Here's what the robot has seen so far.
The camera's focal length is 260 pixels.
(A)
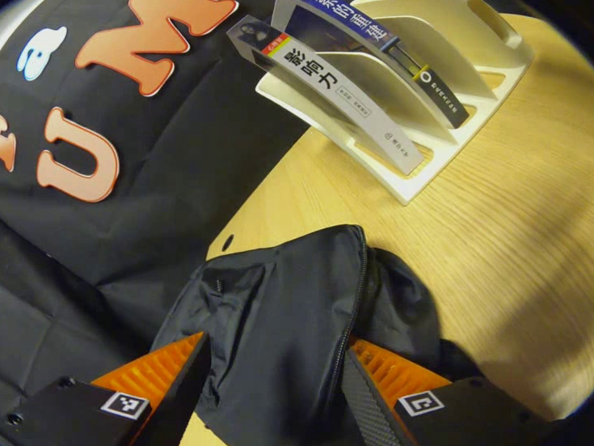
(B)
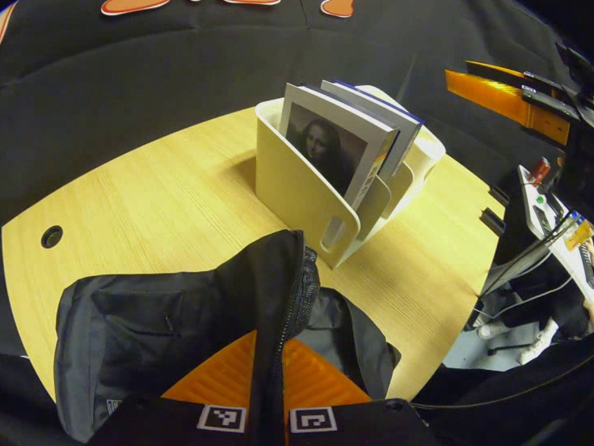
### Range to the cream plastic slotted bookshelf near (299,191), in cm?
35.7 centimetres

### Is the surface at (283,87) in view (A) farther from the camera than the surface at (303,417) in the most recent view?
yes

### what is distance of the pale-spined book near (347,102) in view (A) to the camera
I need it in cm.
20.7 centimetres

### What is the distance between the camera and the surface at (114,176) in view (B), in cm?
45.8 centimetres

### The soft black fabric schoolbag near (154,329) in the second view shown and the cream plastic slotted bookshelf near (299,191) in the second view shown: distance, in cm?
27.8 centimetres

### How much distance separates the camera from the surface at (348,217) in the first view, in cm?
30.3 centimetres

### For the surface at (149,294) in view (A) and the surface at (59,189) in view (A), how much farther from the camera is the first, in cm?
34.8 centimetres

